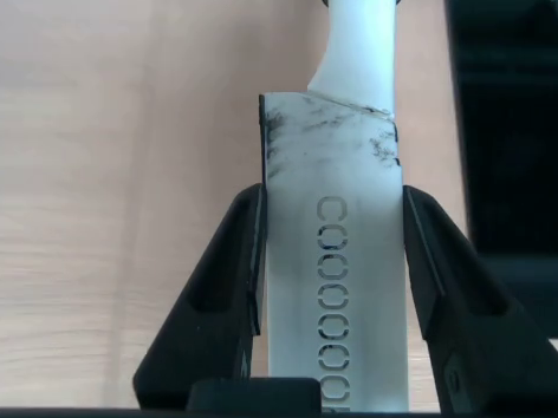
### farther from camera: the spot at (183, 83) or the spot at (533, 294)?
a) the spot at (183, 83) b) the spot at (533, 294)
a

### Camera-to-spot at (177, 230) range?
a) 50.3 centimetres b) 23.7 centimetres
b

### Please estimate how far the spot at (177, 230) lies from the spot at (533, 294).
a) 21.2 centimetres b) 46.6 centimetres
a

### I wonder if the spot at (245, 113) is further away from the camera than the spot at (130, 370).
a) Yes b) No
a

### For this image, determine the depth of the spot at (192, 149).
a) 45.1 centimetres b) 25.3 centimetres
b

